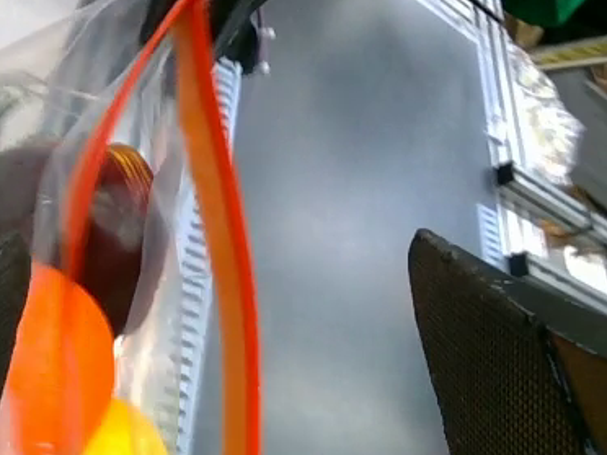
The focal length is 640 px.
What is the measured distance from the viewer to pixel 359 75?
0.705 metres

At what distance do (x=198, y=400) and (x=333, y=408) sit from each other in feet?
0.410

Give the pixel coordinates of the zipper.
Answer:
(227, 265)

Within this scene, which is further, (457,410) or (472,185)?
(472,185)

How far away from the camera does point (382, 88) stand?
72.6cm

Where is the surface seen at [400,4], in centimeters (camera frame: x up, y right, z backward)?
(29.2, 12.6, -82.8)

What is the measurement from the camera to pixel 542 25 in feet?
4.899

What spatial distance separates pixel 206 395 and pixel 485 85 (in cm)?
64.2

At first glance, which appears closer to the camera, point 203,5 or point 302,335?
point 203,5

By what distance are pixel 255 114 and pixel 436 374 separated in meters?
0.454

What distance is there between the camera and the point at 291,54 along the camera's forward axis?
635 mm

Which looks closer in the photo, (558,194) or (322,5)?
(322,5)

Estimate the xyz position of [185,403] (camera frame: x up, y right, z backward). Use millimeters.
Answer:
(-116, -79, -425)

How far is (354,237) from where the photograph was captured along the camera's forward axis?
0.602 m

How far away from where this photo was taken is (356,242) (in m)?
0.602

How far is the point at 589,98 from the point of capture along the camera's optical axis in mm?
3946

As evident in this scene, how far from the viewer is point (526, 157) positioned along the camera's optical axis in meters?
0.905

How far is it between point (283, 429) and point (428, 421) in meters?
0.162
